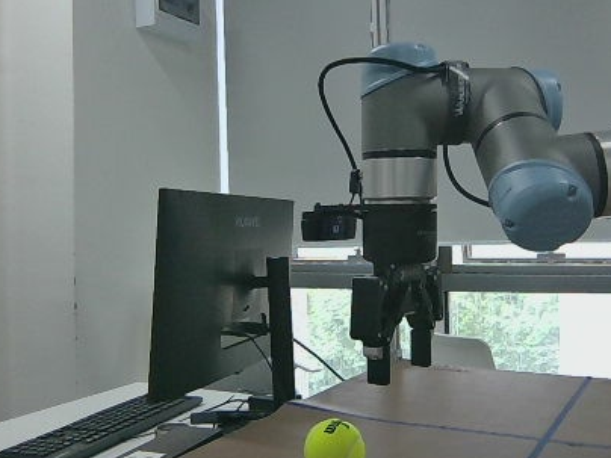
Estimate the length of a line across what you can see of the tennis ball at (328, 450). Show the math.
Actual size ≈ 6.7 cm
Edges: (304, 450), (365, 450)
Size in the image = 365 - 304 = 61 px
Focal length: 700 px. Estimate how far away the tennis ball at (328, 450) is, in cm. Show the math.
Distance = focal length × actual size / size in the image = 700 × 6.7 / 61 = 76.9 cm
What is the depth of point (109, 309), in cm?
242.9
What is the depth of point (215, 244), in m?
1.172
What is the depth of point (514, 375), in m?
1.277
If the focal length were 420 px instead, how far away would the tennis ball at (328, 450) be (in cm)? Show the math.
Distance = focal length × actual size / size in the image = 420 × 6.7 / 61 = 46.1 cm
